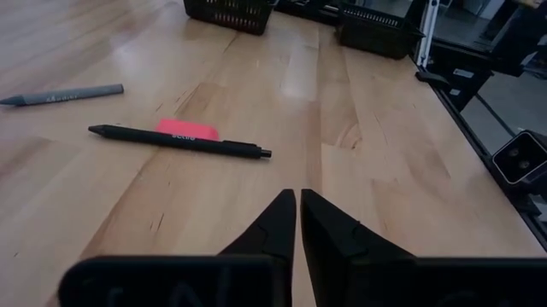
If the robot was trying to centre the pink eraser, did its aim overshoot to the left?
no
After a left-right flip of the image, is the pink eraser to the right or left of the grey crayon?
left
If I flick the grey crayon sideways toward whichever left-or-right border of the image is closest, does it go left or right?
left
